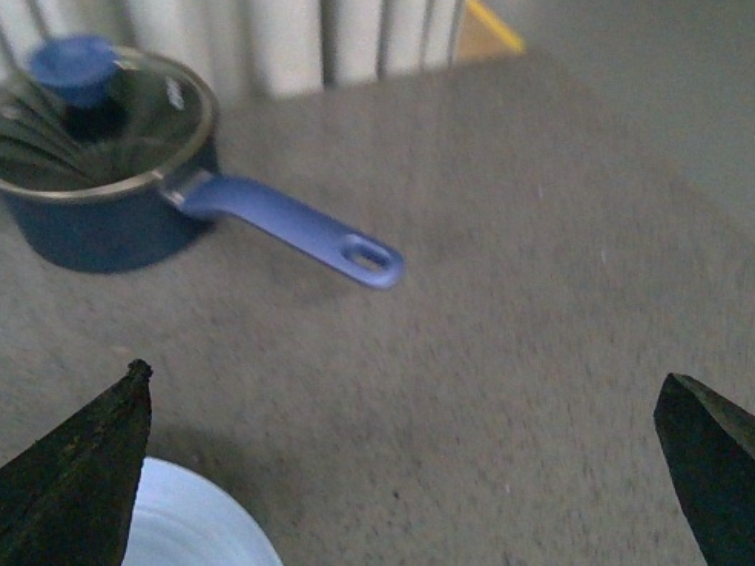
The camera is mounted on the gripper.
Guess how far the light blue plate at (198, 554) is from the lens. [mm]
Approx. 313 mm
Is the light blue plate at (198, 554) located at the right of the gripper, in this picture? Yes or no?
No
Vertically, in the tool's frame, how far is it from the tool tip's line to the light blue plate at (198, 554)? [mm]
221 mm down
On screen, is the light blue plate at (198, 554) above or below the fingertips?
Below
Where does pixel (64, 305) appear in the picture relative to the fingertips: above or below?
Above
